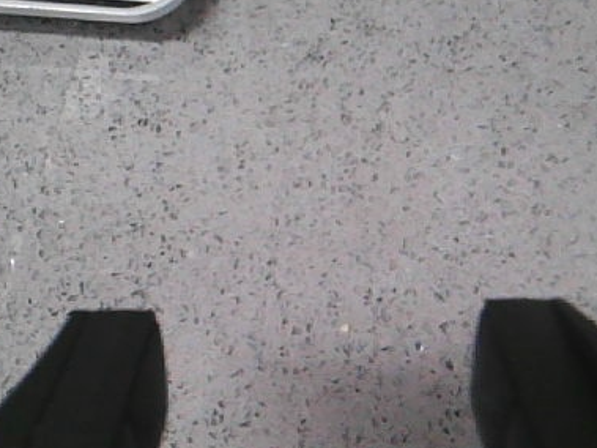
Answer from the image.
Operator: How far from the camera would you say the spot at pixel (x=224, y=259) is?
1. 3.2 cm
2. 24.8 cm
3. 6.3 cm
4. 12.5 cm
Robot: 2
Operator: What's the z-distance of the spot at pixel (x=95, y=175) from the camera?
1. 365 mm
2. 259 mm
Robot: 2
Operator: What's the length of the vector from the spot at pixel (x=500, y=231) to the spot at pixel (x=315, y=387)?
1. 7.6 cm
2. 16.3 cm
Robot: 1
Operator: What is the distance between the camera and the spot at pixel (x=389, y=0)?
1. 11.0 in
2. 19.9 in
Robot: 1
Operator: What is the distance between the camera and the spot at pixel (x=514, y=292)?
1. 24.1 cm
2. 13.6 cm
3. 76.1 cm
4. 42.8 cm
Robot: 1
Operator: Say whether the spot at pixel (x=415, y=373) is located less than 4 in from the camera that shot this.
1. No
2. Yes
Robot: 1
